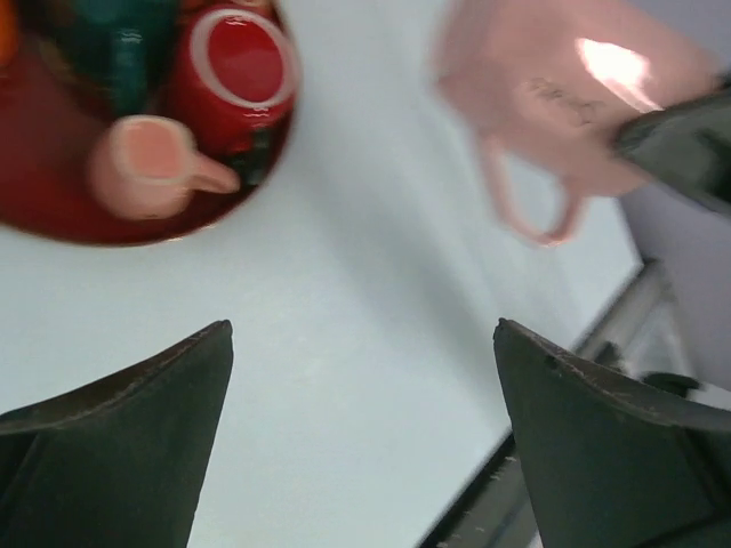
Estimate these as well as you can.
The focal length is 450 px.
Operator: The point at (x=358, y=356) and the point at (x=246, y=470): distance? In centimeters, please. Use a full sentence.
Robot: The distance separating the point at (x=358, y=356) and the point at (x=246, y=470) is roughly 14.3 cm.
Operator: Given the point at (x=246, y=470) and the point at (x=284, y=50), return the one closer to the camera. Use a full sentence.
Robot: Comparing the point at (x=246, y=470) with the point at (x=284, y=50), the nearer to the camera is the point at (x=284, y=50).
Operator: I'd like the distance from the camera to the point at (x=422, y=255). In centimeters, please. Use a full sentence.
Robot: From where the picture was taken, the point at (x=422, y=255) is about 48.9 cm away.
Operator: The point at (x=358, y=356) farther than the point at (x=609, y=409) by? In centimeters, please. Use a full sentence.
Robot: Behind the point at (x=609, y=409), at a greater camera distance, sits the point at (x=358, y=356), by 36.2 cm.
